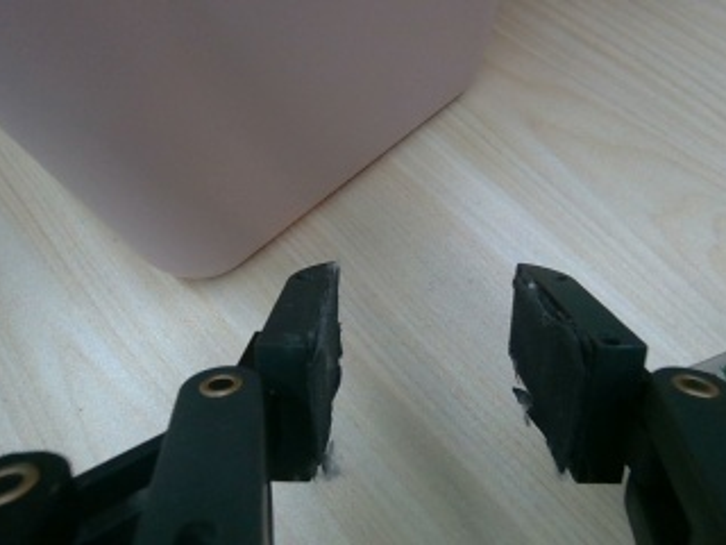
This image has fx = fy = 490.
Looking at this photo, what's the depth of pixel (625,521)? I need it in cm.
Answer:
Around 12.9 centimeters.
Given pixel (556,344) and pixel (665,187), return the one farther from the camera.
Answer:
Looks like pixel (665,187).
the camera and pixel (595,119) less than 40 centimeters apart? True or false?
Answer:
True
